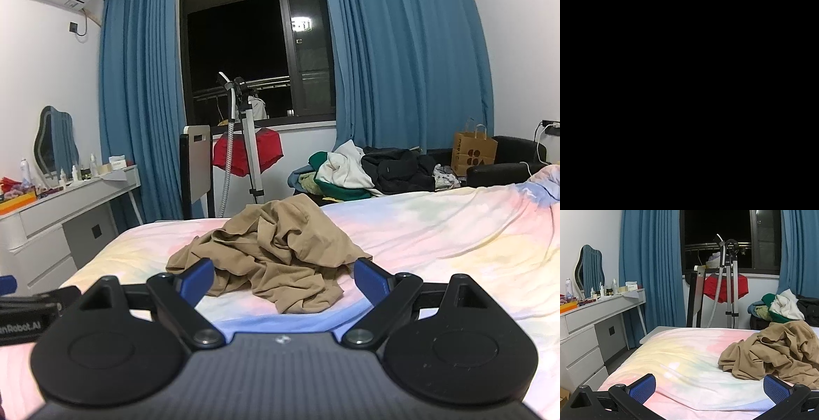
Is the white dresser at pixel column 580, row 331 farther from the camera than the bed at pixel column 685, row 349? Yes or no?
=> yes
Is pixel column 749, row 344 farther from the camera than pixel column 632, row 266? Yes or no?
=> no
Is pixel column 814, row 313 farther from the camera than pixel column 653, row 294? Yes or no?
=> no
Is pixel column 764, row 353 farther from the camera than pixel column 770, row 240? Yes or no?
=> no
